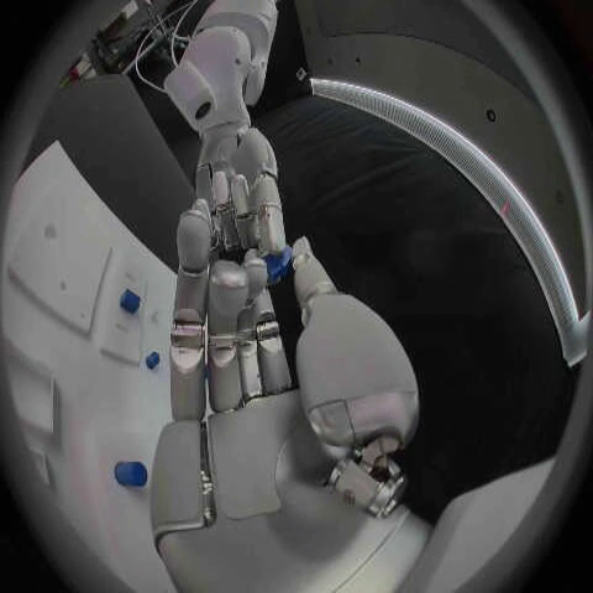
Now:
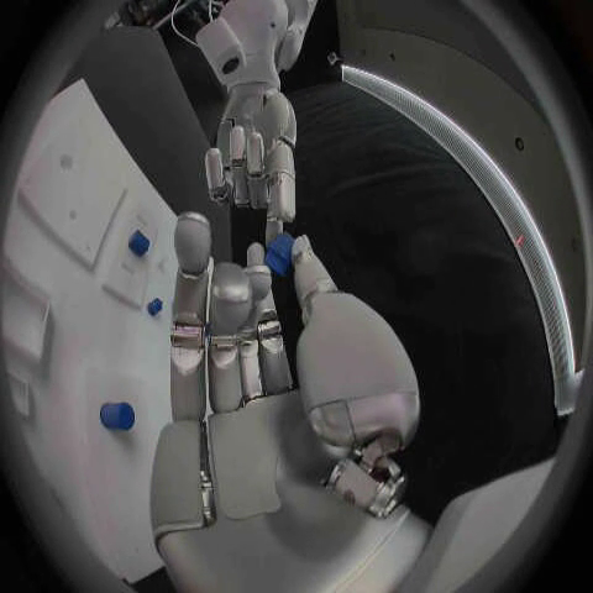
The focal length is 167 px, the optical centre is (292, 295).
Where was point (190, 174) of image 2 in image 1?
[174, 218]
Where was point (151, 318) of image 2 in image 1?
[150, 371]
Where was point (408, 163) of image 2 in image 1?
[387, 162]
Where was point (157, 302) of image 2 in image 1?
[154, 355]
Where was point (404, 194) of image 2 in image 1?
[387, 194]
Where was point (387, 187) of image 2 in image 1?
[369, 190]
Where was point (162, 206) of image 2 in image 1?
[149, 258]
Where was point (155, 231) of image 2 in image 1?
[144, 285]
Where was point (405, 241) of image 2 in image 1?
[394, 240]
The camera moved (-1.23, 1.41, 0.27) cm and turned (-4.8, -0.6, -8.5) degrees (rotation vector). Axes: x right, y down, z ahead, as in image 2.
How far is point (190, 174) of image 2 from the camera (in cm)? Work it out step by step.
In image 1: (174, 218)
Lens distortion: too large to triangulate
Depth ≈ 31.0 cm
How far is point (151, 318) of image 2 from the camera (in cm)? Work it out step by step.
In image 1: (150, 371)
Lens distortion: too large to triangulate
Depth ≈ 15.9 cm
